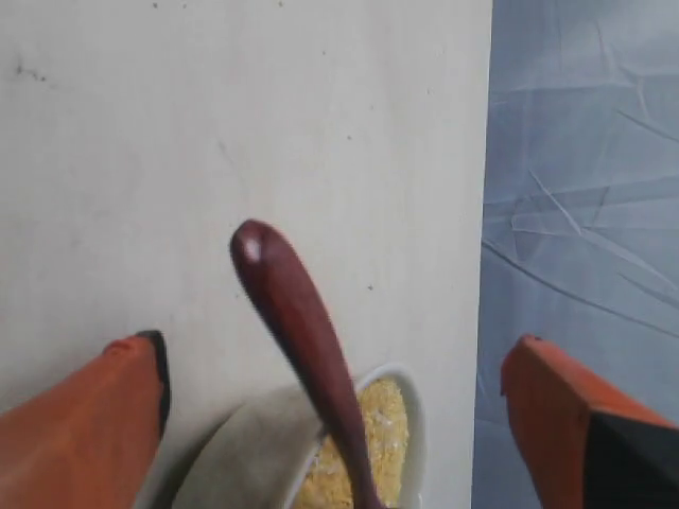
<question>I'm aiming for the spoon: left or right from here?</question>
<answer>Left</answer>
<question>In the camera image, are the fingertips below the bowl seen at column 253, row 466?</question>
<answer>No</answer>
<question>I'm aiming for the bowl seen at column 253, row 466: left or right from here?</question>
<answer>Left</answer>
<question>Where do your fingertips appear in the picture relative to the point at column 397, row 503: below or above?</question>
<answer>Above</answer>
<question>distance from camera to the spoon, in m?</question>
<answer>0.103 meters</answer>
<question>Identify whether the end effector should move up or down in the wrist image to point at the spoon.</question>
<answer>Up</answer>
